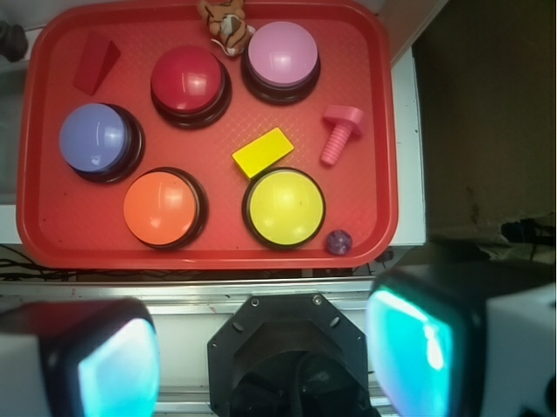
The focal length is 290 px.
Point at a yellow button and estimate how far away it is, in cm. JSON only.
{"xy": [285, 207], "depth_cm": 27.9}
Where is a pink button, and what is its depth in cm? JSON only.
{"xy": [281, 57], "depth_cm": 28.9}
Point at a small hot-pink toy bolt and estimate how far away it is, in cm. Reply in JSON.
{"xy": [338, 132], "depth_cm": 29.5}
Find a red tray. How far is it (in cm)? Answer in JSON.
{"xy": [52, 234], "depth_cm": 30.0}
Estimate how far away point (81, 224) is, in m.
0.302
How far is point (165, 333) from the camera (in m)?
0.299
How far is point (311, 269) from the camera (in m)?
0.311
